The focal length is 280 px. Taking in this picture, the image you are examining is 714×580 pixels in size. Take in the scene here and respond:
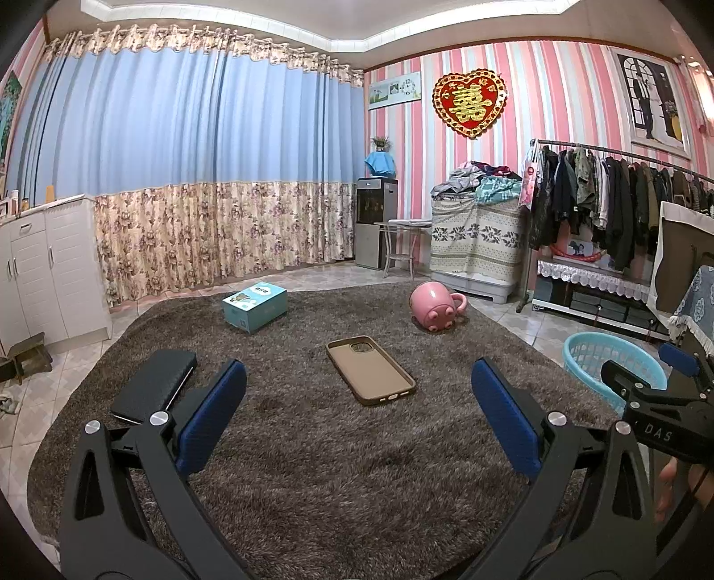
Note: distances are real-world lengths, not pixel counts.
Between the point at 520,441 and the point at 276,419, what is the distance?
26.3 cm

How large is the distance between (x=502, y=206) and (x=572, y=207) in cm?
57.2

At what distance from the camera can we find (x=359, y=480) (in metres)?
0.190

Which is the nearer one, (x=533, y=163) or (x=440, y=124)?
(x=533, y=163)

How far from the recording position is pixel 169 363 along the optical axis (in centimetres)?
31.5

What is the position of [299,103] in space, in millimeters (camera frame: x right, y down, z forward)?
(-628, -1946, 2470)

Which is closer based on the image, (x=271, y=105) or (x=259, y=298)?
(x=259, y=298)

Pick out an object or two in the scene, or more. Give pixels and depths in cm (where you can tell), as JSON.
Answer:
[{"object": "tan phone case", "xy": [371, 370], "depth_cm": 35.8}, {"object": "teal box", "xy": [255, 306], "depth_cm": 45.7}, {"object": "shaggy grey-brown rug", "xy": [321, 473], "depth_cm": 19.7}, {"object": "pink mug", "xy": [435, 305], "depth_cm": 46.2}, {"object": "black flat case", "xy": [154, 386], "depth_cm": 26.4}, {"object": "clothes rack", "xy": [625, 196]}]

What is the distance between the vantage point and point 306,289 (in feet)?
7.869

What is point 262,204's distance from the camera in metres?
2.549

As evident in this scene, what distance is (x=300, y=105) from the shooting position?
2.486m

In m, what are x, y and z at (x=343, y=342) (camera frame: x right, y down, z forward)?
(-0.021, 0.093, 0.427)

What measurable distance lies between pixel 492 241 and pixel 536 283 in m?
0.505

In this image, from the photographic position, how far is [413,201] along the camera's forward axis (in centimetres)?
295.9

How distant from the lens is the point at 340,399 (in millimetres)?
300

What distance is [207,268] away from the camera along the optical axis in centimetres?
228.8

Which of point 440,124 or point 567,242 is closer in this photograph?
point 567,242

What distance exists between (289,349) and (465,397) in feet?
0.872
